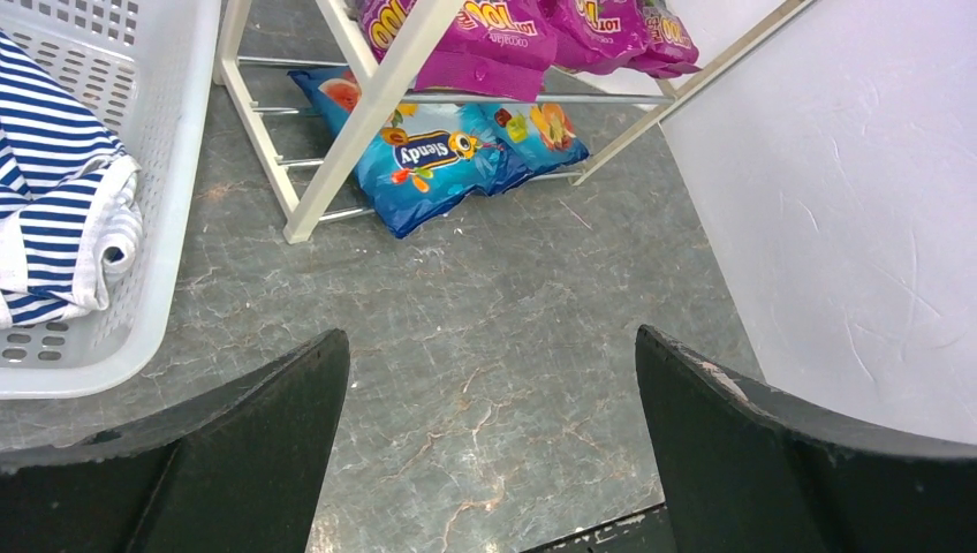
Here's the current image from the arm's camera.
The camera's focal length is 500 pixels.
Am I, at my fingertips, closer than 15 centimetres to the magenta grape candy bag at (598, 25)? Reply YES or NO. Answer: NO
